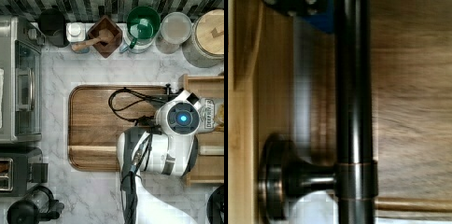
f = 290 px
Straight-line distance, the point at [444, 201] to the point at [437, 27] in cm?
approx. 14.1 cm
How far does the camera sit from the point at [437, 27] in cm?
approx. 23.4 cm
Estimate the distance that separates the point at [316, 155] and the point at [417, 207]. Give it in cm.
approx. 9.0 cm
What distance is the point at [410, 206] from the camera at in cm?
approx. 23.0 cm
